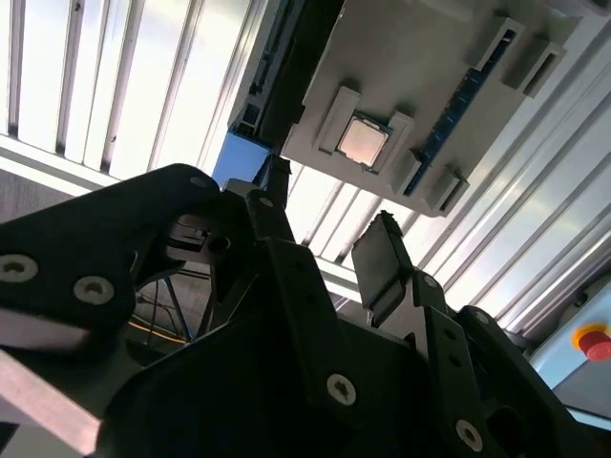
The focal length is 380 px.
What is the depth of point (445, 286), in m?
0.41
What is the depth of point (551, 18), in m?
0.26
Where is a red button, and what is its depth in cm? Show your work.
Position in the image: (595, 343)
Endpoints: (594, 331), (594, 361)
Span in the image = 361 - 331 = 30 px
Actual span ≈ 2.9 cm
Depth = focal length × actual span / span in the image = 380 × 2.9 / 30 = 36.7 cm
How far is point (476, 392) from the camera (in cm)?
7.9
